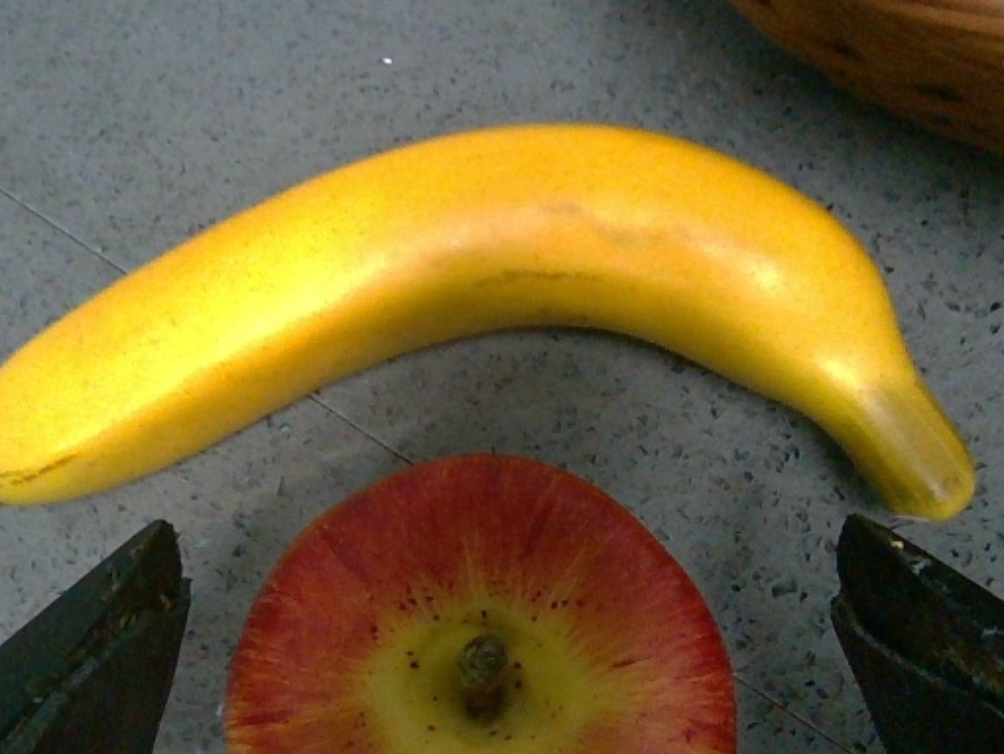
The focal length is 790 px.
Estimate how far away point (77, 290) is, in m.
0.208
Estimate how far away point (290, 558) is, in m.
0.104
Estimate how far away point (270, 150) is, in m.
0.216
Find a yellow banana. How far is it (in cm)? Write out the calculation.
Location: (644, 235)
Edge pixels: (76, 311), (896, 325)
Span in the image = sqrt((896 - 76)^2 + (325 - 311)^2) = 820 px
Actual span: about 15.5 cm
Depth = focal length * actual span / span in the image = 790 * 15.5 / 820 = 14.9 cm
